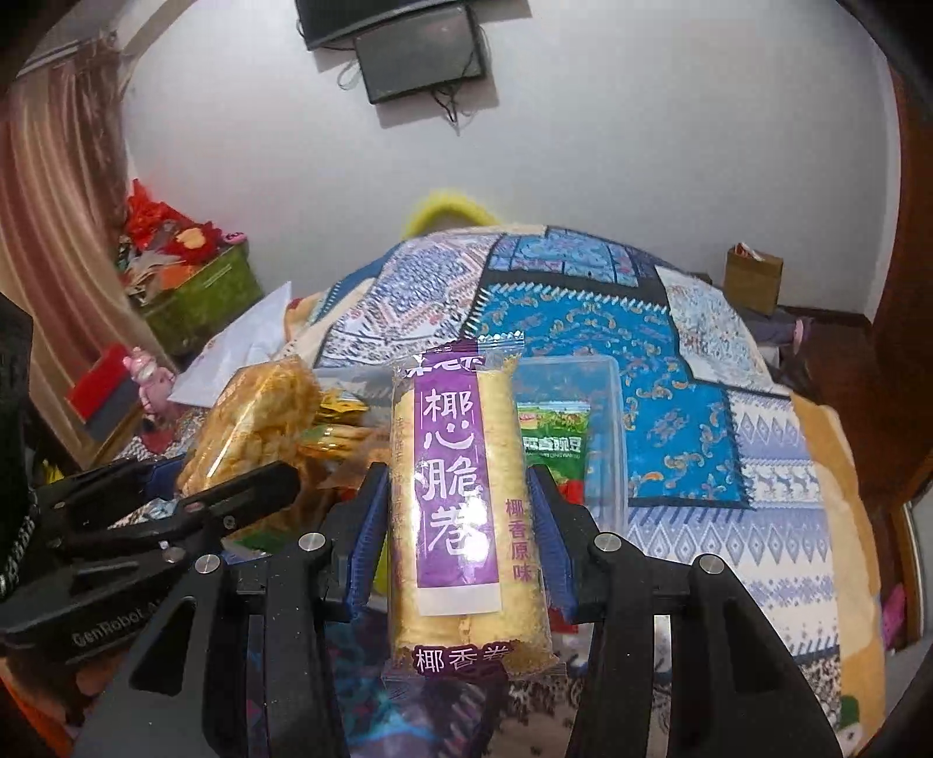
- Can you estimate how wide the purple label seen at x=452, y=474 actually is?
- 2.2cm
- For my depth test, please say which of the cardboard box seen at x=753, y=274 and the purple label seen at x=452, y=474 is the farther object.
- the cardboard box
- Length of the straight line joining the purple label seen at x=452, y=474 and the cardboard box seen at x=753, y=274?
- 120.1cm
